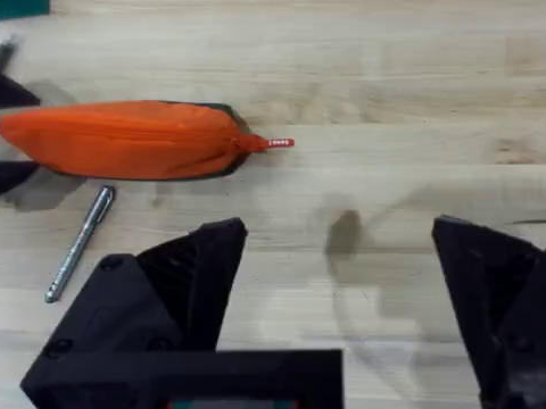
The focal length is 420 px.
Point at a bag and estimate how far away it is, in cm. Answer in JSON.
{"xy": [126, 139], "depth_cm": 36.9}
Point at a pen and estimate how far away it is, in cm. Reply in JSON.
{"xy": [79, 243], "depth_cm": 45.6}
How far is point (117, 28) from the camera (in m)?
0.478
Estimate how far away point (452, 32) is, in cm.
43.4
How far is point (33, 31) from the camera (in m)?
0.490
